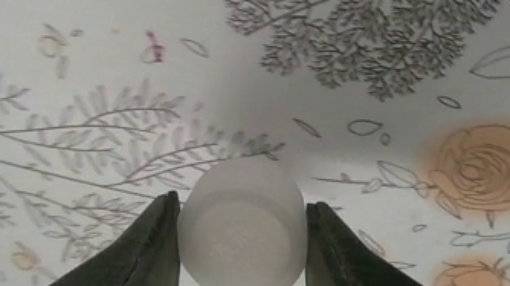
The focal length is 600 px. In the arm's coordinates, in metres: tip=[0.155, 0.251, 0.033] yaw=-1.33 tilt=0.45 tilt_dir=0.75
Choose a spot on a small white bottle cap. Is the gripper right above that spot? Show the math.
Small white bottle cap: at (242, 228)
Where the gripper would land: (244, 211)
Gap right in the picture ~ 0.003 m
Gap up in the picture ~ 0.004 m
Picture right, in the arm's axes = (cos(yaw), sin(yaw)) = (cos(-1.33), sin(-1.33)) = (0.238, -0.971)
Picture up, in the arm's axes = (-sin(yaw), cos(yaw)) = (0.971, 0.238)
Move = gap right * picture right + gap up * picture up = 0.003 * (0.238, -0.971) + 0.004 * (0.971, 0.238) = (0.005, -0.002) m
Target = tip + move = (0.155, 0.251) + (0.005, -0.002) = (0.160, 0.249) m
Distance to move = sqrt(0.005**2 + (-0.002)**2) = 0.005 m
Lined up (within 0.02 m)? 0.005 < 0.02, so yes
